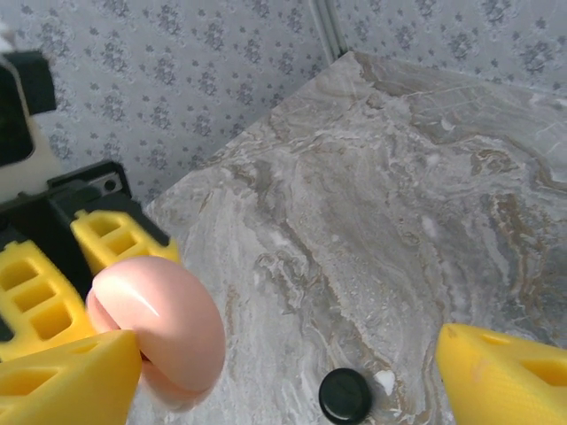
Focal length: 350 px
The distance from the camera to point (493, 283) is 33.7 centimetres.
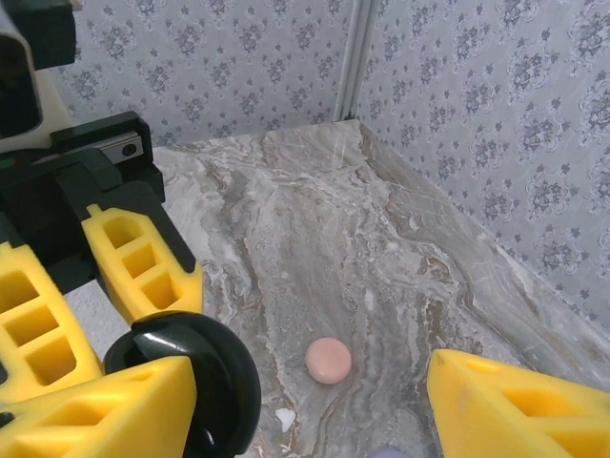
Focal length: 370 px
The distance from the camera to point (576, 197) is 48.8 centimetres.
